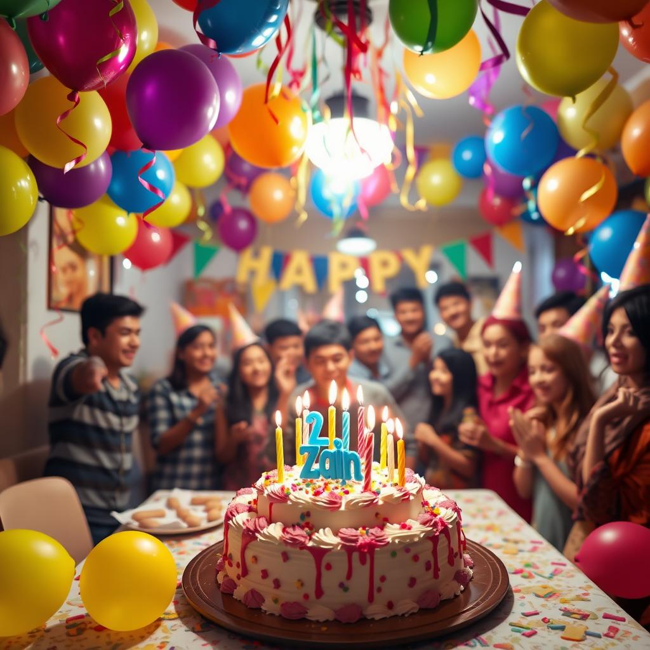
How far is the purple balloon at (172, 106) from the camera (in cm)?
181.6
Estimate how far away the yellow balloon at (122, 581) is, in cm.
148.2
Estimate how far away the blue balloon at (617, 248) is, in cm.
274.2
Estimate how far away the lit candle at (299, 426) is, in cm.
199.2
